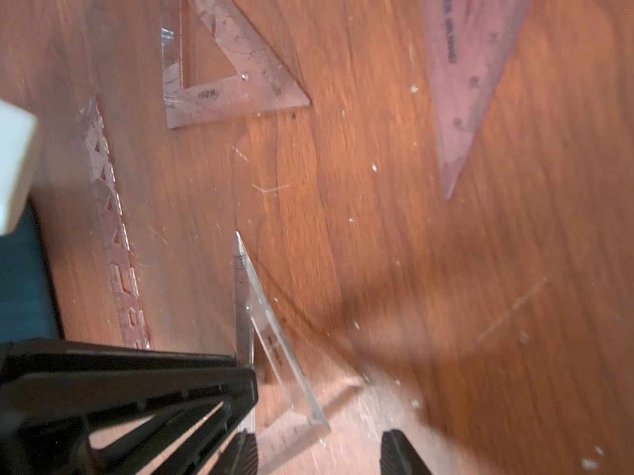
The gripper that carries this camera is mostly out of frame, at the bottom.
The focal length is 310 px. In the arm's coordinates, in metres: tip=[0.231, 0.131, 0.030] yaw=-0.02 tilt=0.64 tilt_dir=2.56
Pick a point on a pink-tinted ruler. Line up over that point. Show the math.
Pink-tinted ruler: at (470, 28)
Going straight down, the gripper lands at: (357, 416)
Gap right in the picture ~ 0.031 m
Gap up in the picture ~ 0.111 m
Picture right, in the arm's axes = (cos(yaw), sin(yaw)) = (cos(-0.02), sin(-0.02)) = (1.000, -0.020)
Picture up, in the arm's axes = (-sin(yaw), cos(yaw)) = (0.020, 1.000)
Move = gap right * picture right + gap up * picture up = 0.031 * (1.000, -0.020) + 0.111 * (0.020, 1.000) = (0.033, 0.110) m
Goal = tip + move = (0.231, 0.131) + (0.033, 0.110) = (0.264, 0.241) m
Length of the move = sqrt(0.033**2 + 0.110**2) = 0.115 m
Lined up to begin with (within 0.02 m)? 0.115 >= 0.02, so no
